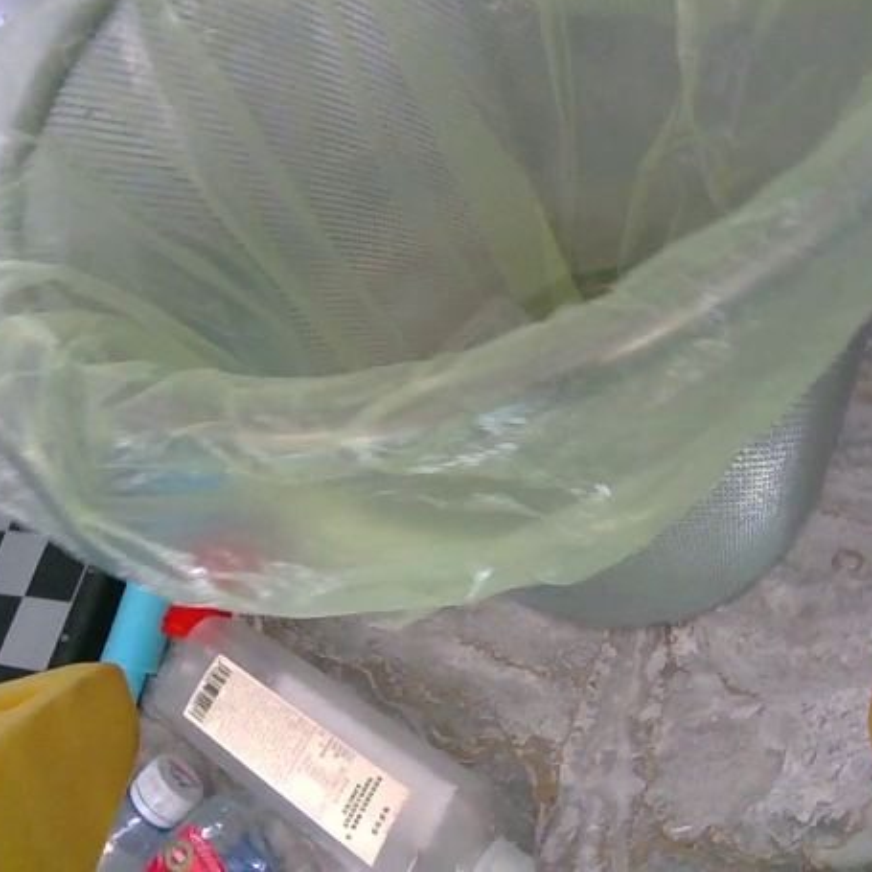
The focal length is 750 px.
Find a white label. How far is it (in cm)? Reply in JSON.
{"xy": [292, 752], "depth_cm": 33.7}
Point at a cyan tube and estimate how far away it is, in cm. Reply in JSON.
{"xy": [135, 646], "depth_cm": 42.9}
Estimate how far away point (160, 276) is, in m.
0.234
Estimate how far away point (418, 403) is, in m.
0.120
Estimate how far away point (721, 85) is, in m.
0.298
